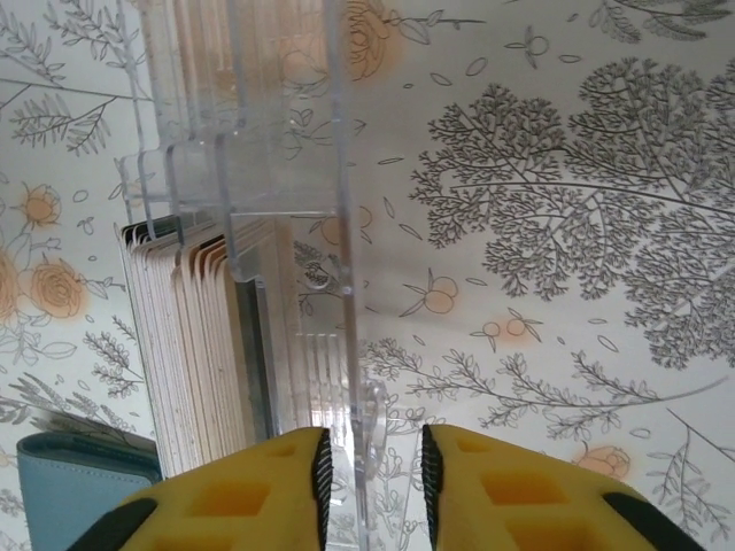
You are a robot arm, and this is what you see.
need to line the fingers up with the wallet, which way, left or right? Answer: left
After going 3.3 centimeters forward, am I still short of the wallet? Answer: yes
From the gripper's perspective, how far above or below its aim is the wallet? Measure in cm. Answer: down 10.5 centimeters
